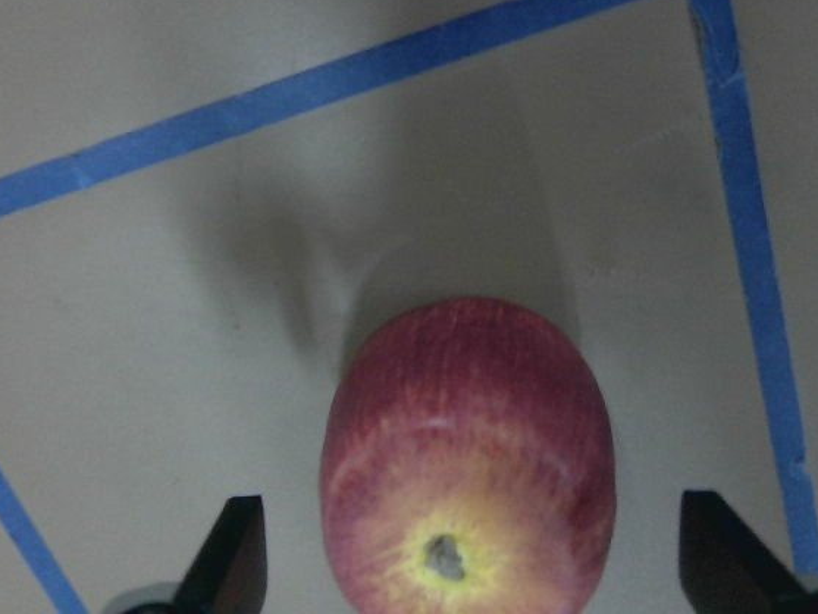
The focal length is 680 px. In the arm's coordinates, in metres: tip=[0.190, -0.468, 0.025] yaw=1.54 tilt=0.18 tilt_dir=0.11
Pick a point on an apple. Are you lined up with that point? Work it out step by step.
Apple: at (467, 460)
Going straight down, the gripper lands at: (468, 508)
Offset right in the picture ≈ -0.002 m
Offset up in the picture ≈ 0.024 m
Picture right, in the arm's axes = (cos(yaw), sin(yaw)) = (cos(1.54), sin(1.54)) = (0.031, 1.000)
Picture up, in the arm's axes = (-sin(yaw), cos(yaw)) = (-1.000, 0.031)
Move = offset right × picture right + offset up × picture up = -0.002 × (0.031, 1.000) + 0.024 × (-1.000, 0.031) = (-0.024, -0.001) m
New position = tip + move = (0.190, -0.468) + (-0.024, -0.001) = (0.166, -0.469) m
Length of the move = √((-0.024)² + (-0.001)²) = 0.024 m
Lined up (within 0.02 m)? 0.024 ≥ 0.02, so no
